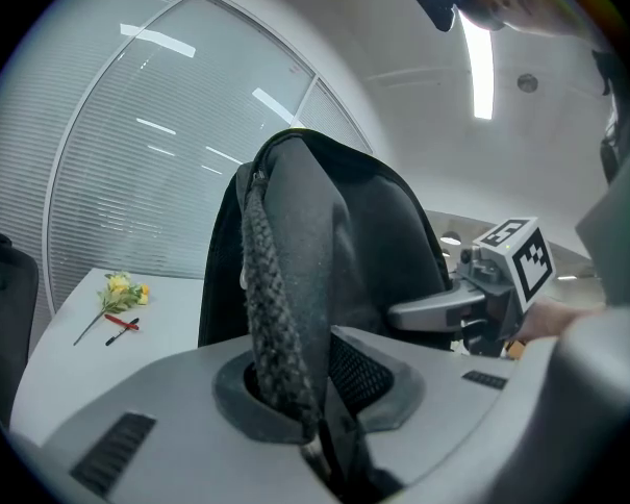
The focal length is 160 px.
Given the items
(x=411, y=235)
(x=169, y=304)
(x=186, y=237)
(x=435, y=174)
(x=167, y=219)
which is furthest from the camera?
(x=435, y=174)

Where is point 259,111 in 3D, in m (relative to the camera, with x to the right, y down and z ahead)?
(-0.309, -0.796, 0.684)

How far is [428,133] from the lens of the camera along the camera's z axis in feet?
6.01

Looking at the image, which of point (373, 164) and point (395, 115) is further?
point (395, 115)

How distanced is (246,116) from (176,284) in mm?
932

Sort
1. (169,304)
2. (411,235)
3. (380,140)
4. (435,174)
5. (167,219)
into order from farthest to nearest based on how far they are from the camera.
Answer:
(435,174) → (380,140) → (167,219) → (169,304) → (411,235)

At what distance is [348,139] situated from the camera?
1.31 meters

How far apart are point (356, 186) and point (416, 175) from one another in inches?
119.48

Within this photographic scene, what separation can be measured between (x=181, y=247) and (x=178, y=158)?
1.359 ft

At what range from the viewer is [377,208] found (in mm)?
160

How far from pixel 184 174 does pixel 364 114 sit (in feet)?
6.01

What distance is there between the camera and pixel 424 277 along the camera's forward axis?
0.498ft

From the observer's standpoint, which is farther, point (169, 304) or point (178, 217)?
point (178, 217)

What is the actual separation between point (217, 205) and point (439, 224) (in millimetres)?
3635

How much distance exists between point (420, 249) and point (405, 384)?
147 mm

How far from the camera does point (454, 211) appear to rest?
2.08 m

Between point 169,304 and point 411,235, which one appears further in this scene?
point 169,304

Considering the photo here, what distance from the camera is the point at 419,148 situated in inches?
86.17

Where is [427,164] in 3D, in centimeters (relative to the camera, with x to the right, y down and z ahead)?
(198.7, -154.6, 221.8)

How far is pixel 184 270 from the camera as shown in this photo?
0.65 m

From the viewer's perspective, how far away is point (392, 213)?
0.16 metres

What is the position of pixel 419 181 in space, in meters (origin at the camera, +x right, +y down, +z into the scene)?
(1.789, -1.202, 2.287)

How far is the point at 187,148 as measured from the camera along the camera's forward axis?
20.26 inches
